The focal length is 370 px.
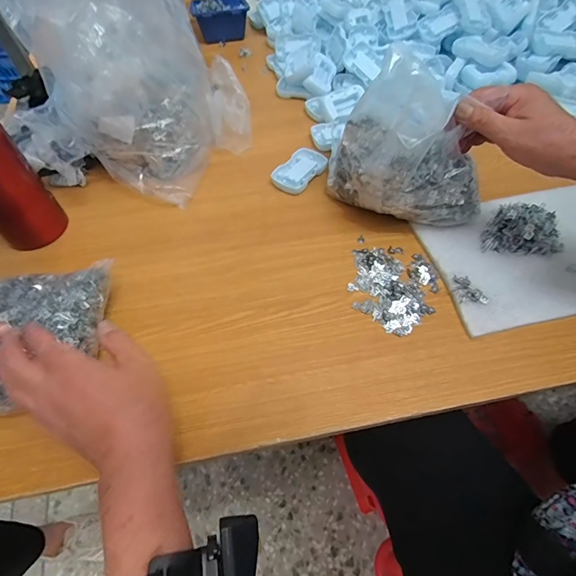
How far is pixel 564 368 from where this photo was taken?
405 mm

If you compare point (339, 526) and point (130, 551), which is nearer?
point (130, 551)

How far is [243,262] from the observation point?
1.604ft

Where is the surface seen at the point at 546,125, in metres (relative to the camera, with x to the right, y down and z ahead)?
(0.243, -0.153, 0.351)

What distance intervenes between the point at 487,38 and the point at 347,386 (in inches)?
27.32

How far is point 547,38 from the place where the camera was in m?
0.660

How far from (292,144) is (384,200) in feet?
0.790

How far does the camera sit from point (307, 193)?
22.03 inches

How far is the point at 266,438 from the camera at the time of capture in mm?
365

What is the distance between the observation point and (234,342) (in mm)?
424

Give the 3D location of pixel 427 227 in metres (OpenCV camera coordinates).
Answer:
(0.186, -0.081, 0.497)

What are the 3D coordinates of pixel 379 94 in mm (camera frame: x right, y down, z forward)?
(107, -227, 439)

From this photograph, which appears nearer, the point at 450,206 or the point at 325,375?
the point at 325,375

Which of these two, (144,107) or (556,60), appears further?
(556,60)

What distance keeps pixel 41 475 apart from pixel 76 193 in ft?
1.271

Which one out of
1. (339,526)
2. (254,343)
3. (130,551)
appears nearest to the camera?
(130,551)

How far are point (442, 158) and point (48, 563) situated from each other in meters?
1.238

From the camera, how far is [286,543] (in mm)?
945

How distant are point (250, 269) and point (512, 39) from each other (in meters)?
0.633

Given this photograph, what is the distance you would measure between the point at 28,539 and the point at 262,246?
2.575 feet

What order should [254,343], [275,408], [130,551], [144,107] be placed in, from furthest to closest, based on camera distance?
[144,107], [254,343], [275,408], [130,551]

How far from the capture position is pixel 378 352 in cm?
41.6

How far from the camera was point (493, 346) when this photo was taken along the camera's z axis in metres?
0.415
